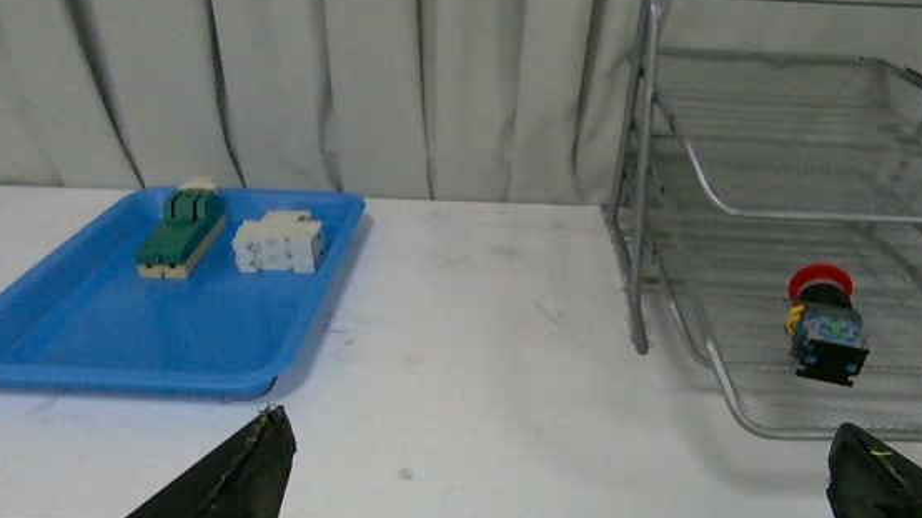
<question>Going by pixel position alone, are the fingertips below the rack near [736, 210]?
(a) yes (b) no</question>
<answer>(a)</answer>
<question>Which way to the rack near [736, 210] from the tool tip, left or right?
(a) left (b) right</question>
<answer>(b)</answer>
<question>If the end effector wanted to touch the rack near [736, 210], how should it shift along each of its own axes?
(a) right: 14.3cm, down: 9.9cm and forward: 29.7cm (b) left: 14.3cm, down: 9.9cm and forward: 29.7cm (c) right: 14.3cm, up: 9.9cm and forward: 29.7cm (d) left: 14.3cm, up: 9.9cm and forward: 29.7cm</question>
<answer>(a)</answer>
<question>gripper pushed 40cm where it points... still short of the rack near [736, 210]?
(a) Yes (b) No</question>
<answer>(b)</answer>
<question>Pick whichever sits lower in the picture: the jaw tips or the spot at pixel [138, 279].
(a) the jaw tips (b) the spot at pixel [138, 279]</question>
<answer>(a)</answer>
